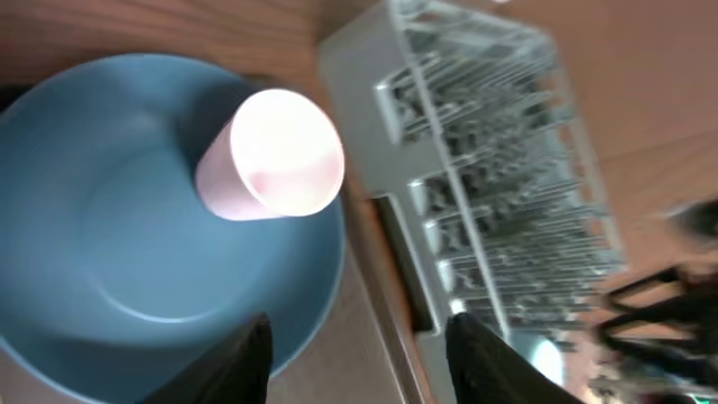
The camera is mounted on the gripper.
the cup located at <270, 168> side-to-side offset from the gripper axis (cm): 6.3 to the left
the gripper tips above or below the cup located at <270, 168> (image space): below
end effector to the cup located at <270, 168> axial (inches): 6.7
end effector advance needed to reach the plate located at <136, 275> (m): 0.108
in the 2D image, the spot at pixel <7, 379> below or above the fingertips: below
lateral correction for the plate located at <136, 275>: left
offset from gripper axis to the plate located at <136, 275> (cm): 13.8 to the left and 6.5 down
